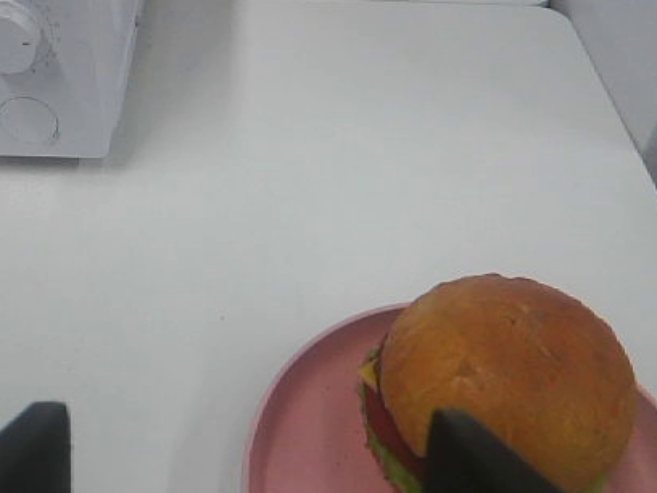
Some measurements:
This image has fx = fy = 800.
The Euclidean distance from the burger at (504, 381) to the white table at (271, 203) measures 235 millimeters.
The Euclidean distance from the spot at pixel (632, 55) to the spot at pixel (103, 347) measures 423 millimeters.
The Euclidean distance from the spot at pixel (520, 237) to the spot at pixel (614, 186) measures 84 millimeters.
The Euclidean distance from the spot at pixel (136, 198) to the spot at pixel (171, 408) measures 158 millimeters.
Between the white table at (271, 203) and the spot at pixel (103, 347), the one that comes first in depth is the spot at pixel (103, 347).
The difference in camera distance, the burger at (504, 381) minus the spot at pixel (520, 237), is -196 millimeters.
